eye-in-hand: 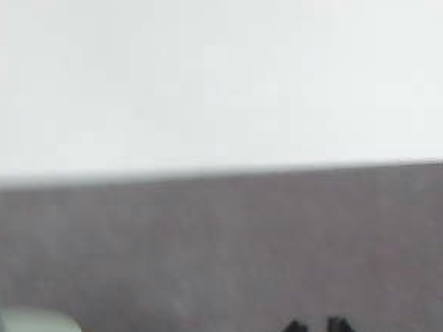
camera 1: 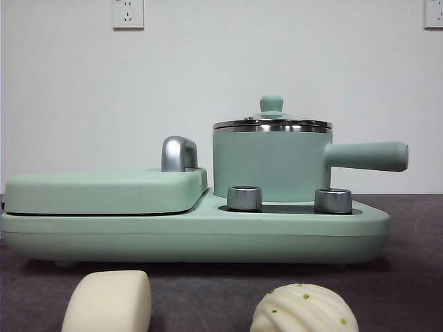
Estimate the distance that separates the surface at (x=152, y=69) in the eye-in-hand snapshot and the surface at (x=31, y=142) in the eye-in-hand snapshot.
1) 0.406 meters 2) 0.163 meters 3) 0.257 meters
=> 2
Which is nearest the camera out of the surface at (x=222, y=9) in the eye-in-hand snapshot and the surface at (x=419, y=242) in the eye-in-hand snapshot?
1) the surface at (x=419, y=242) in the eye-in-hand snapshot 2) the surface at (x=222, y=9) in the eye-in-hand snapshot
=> 1
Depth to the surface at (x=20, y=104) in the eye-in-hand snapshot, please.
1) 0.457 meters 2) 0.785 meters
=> 2
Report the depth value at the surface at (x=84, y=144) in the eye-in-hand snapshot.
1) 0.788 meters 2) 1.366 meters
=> 1
